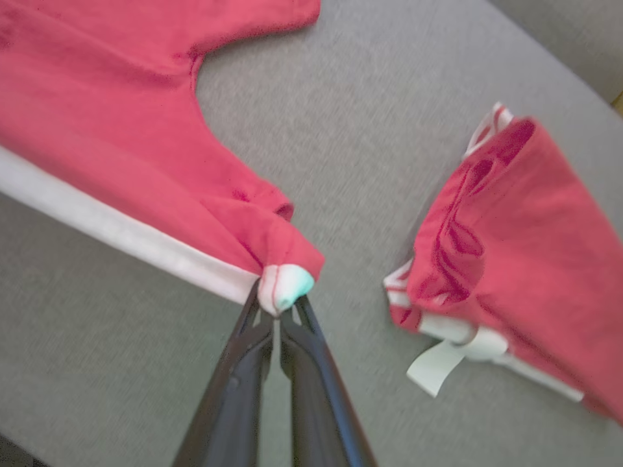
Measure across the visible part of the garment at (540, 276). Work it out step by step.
Real size ≈ 12.4 cm
Endpoints: (502, 364), (582, 184)
Size in pixels = √((582 − 502)² + (364 − 184)²) = 197 px
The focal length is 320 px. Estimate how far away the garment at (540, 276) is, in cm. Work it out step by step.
Distance = focal length × real size ÷ size in pixels = 320 × 12.4 ÷ 197 = 20.1 cm
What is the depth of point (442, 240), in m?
0.19
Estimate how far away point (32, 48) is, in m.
0.17
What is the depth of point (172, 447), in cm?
18.0
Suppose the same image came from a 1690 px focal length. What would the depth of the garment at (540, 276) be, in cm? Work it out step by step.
Distance = focal length × real size ÷ size in pixels = 1690 × 12.4 ÷ 197 = 106.4 cm
